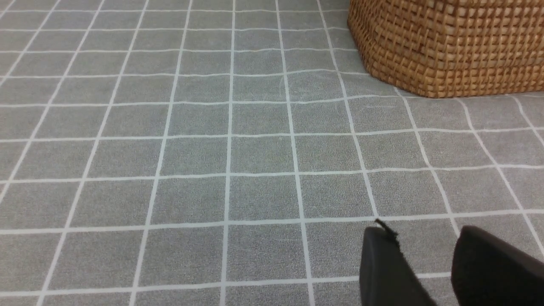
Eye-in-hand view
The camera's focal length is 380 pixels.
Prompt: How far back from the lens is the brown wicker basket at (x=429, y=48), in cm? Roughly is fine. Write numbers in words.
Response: thirty centimetres

